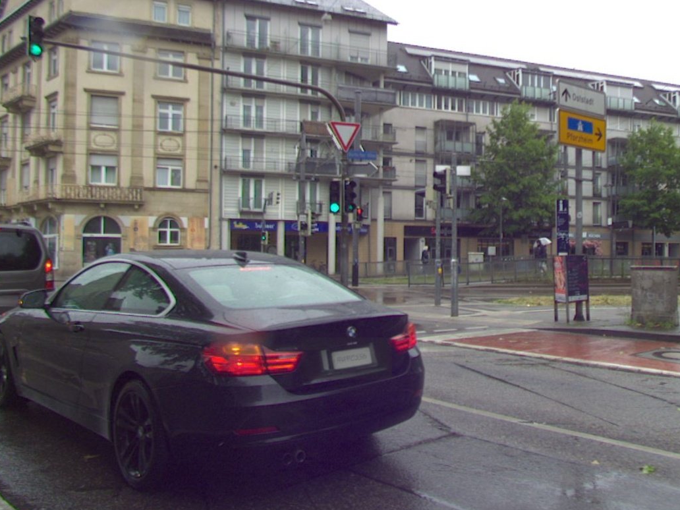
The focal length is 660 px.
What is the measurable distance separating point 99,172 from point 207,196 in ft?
21.9

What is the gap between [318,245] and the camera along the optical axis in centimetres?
5224

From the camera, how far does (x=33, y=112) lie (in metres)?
48.7

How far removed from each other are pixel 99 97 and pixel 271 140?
11.0 meters

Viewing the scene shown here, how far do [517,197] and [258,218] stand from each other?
19.1m

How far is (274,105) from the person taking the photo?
156 ft

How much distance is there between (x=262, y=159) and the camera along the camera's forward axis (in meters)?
47.2

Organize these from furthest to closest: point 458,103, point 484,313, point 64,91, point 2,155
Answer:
1. point 458,103
2. point 2,155
3. point 64,91
4. point 484,313

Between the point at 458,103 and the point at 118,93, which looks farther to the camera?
the point at 458,103

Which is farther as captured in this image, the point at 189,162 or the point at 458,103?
the point at 458,103

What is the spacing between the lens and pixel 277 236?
168 feet

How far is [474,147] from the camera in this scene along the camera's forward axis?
5440 centimetres

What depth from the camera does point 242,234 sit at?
50710 mm

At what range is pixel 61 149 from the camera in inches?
1746

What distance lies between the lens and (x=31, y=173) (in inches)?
1911

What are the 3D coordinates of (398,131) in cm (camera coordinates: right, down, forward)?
(496, -999, 5425)

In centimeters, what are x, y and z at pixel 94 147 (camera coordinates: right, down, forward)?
(-1530, -665, 4422)

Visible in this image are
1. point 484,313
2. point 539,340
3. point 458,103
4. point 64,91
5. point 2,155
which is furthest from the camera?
point 458,103

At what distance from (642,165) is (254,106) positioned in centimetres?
3325

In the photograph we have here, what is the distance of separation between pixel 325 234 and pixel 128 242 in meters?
13.2

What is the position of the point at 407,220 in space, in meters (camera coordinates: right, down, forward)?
(5.68, -2.78, 54.42)

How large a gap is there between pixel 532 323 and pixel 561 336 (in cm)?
176

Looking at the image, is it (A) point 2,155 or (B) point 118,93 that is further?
(A) point 2,155
